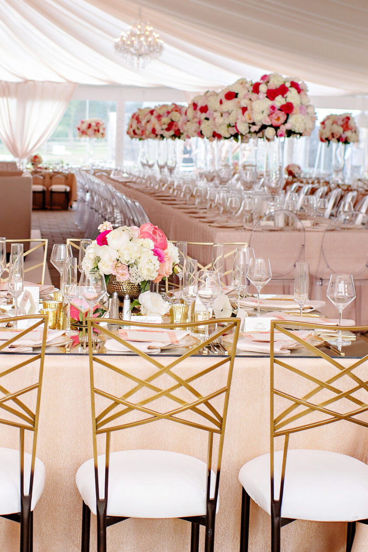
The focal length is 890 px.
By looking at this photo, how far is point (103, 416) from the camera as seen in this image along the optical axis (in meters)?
2.62

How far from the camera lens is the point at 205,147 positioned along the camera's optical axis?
49.7 feet

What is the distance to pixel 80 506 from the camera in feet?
9.61

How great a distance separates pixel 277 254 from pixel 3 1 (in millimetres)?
9930

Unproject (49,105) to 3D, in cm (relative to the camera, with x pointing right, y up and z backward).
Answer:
(-278, 352, -1813)

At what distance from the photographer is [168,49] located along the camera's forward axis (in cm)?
1490

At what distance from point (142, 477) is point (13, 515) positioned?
37cm

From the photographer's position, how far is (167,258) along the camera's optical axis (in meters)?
3.17

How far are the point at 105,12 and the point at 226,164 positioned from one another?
4518 millimetres

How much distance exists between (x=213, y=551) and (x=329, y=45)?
746 centimetres

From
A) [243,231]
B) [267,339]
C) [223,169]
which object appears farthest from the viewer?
[223,169]

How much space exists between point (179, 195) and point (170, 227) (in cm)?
133

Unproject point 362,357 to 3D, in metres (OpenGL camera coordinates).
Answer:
(0.51, -0.23, -2.65)

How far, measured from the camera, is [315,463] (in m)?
2.74

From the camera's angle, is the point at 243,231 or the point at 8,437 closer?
the point at 8,437

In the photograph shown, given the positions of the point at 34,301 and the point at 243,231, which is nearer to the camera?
the point at 34,301

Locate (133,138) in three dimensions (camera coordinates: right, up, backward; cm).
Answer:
(-71, 195, -1255)

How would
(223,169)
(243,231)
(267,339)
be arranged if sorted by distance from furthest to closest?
(223,169)
(243,231)
(267,339)

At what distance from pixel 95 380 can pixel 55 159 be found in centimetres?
1703

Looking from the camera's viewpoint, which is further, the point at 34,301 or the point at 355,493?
the point at 34,301

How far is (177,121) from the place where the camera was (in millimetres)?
9986

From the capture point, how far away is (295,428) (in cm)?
250

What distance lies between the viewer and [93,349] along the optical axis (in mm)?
2723
